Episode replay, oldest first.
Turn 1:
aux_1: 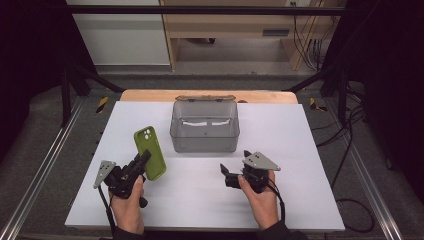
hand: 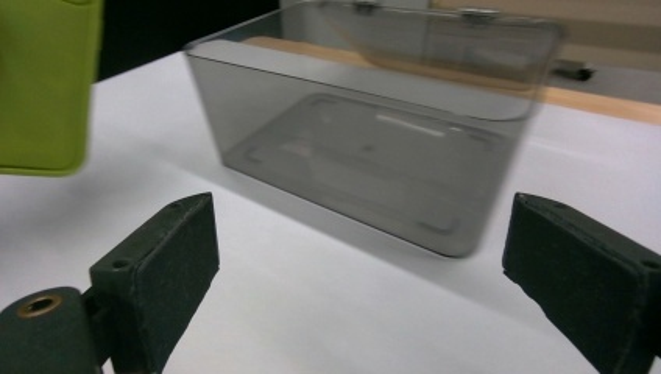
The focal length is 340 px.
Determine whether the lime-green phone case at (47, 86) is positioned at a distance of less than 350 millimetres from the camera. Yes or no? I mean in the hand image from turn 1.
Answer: yes
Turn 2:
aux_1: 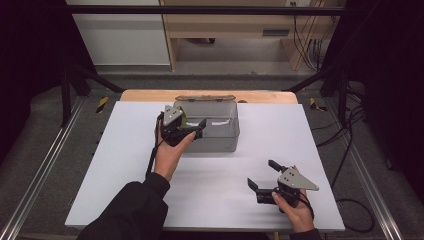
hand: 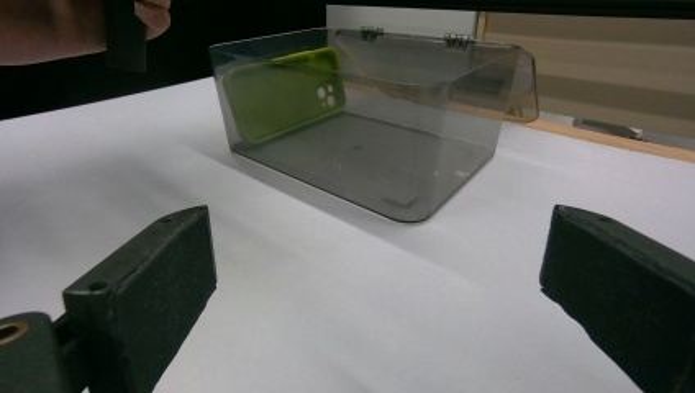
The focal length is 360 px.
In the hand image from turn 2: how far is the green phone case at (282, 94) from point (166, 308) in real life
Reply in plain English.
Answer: ~227 millimetres
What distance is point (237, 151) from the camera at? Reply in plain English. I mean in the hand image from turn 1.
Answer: I'd say 271 millimetres.
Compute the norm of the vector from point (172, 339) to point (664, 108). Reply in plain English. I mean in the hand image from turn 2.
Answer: 1514 millimetres or so.
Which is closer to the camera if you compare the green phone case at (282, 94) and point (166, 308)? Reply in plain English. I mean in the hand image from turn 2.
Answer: Point (166, 308) is in front.
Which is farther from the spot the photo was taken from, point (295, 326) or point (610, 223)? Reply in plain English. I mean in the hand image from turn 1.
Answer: Point (610, 223) is the farther one.
